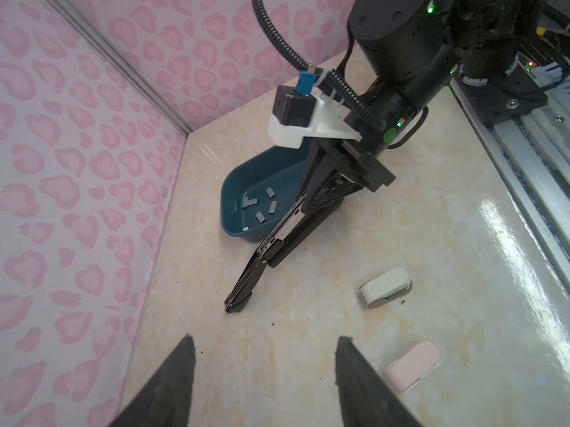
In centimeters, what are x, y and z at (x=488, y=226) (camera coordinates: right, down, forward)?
(26.3, 1.6, 34.0)

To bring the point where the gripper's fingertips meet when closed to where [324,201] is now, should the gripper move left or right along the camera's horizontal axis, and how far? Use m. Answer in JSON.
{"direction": "right", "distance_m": 0.058}

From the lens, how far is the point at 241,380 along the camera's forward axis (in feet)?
1.25

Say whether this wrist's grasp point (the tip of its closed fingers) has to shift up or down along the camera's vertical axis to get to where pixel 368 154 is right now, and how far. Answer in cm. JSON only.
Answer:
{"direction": "up", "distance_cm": 10.4}

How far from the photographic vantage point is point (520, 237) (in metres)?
0.32

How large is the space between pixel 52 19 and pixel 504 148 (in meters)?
0.96

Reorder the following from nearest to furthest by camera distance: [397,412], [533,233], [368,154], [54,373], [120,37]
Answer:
[397,412] < [368,154] < [533,233] < [54,373] < [120,37]

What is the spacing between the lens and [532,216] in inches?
12.82

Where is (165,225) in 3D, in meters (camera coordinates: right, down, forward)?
(-0.349, 0.033, 0.667)

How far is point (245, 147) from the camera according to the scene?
0.65 metres

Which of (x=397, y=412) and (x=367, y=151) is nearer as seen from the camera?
(x=397, y=412)

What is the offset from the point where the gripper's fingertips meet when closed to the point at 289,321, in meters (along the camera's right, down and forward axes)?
(0.015, 0.113, 0.299)

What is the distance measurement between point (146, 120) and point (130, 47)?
185 millimetres

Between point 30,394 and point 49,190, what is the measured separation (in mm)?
352

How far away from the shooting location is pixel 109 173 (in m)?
0.58

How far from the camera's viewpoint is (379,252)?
0.38 m

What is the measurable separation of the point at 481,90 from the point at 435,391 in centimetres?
41.8

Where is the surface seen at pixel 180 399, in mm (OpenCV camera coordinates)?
(-35, 58, 76)

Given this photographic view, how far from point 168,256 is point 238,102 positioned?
52.7 cm

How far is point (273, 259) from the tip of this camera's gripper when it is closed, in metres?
0.27

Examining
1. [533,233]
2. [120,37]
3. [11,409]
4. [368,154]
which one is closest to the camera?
[368,154]

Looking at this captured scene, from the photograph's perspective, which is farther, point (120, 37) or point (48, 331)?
point (120, 37)

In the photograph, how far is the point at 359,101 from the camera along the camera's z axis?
0.710ft

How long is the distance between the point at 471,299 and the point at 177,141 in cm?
86.9

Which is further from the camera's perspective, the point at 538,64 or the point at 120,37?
the point at 120,37

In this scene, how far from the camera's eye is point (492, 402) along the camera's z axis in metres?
0.27

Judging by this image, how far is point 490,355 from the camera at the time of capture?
0.28 metres
